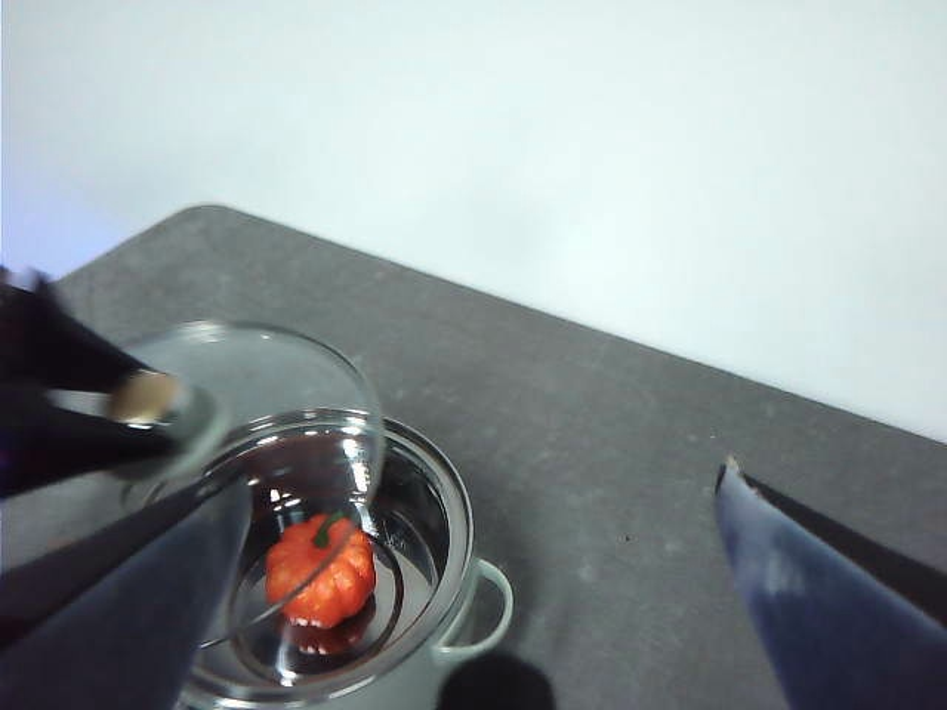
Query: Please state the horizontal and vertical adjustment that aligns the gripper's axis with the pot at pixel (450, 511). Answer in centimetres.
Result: 2.5 centimetres left, then 21.3 centimetres down
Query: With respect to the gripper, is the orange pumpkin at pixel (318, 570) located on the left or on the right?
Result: Left
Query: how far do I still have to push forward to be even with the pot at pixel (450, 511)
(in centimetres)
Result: 29.9 centimetres
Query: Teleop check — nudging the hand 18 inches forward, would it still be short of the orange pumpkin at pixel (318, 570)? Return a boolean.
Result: False
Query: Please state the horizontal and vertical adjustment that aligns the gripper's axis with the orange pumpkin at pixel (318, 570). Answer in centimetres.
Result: 11.2 centimetres left, then 22.8 centimetres down
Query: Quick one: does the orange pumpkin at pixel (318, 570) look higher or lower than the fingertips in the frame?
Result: Lower
